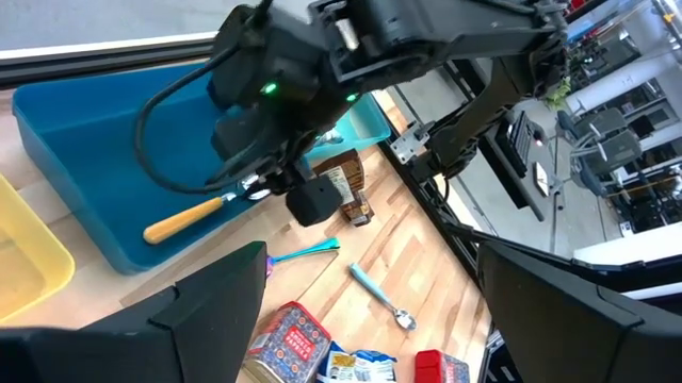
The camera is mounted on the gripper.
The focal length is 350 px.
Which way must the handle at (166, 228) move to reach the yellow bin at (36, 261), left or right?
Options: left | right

left

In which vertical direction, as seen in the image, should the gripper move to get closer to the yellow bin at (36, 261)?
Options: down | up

down

